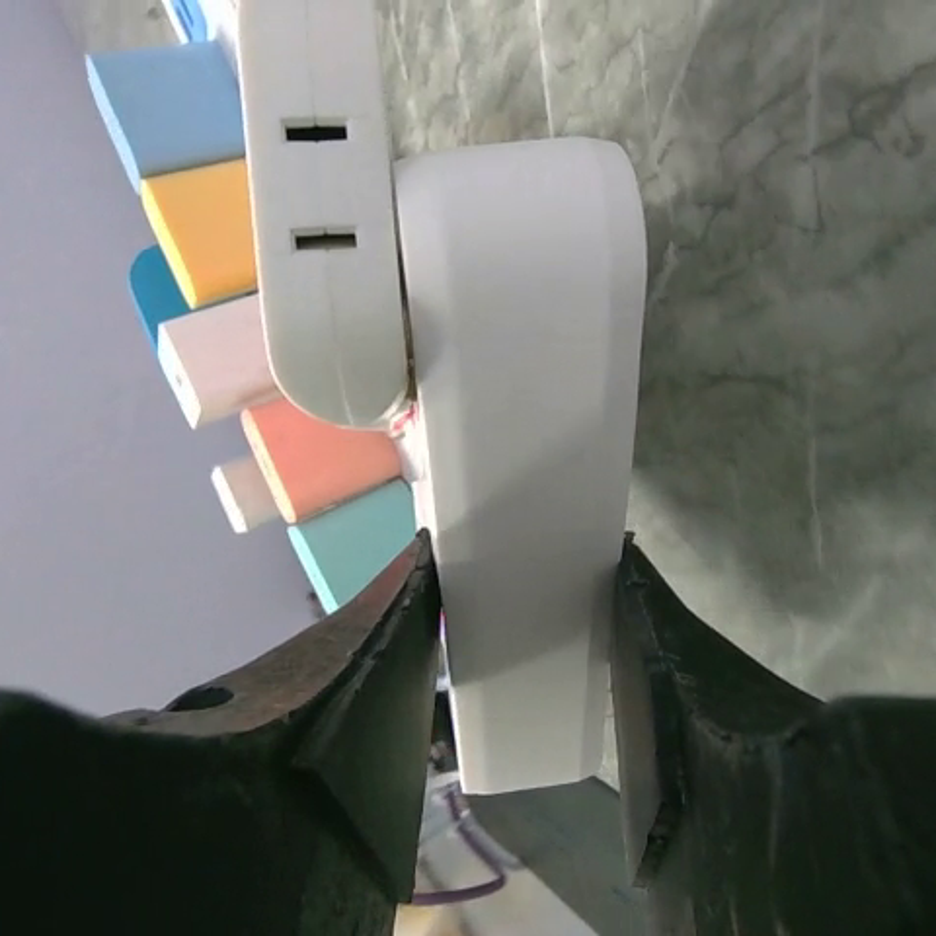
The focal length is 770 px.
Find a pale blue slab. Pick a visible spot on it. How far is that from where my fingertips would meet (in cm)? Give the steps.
Where the fingertips would meet: pixel (527, 559), depth ≈ 14.9 cm
Pale blue slab: pixel (170, 98), depth ≈ 25.2 cm
Ahead = object depth − fingertip depth = 25.2 − 14.9 = 10.3 cm
Right of the fingertips ≈ -12.3 cm
Down from the fingertips ≈ -14.0 cm
Straight-line distance = √(ahead² + right² + down²) = √(10.3² + (-12.3)² + (-14.0)²) = 21.3 cm
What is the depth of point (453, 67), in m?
0.21
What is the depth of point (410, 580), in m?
0.12
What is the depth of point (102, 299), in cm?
74.7
